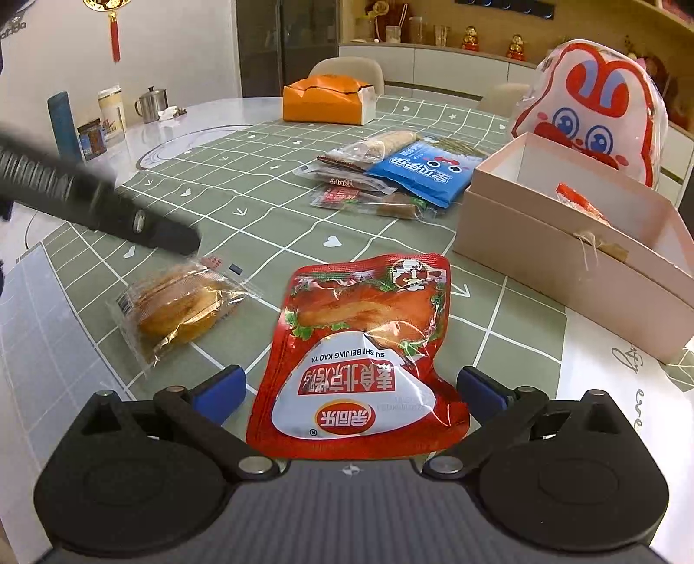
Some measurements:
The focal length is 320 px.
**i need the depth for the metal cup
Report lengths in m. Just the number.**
0.799

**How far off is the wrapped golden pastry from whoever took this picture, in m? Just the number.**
0.159

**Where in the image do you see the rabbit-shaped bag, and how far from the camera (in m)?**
<594, 108>, 0.247m

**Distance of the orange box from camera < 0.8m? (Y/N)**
Y

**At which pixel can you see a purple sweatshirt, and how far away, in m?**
not visible

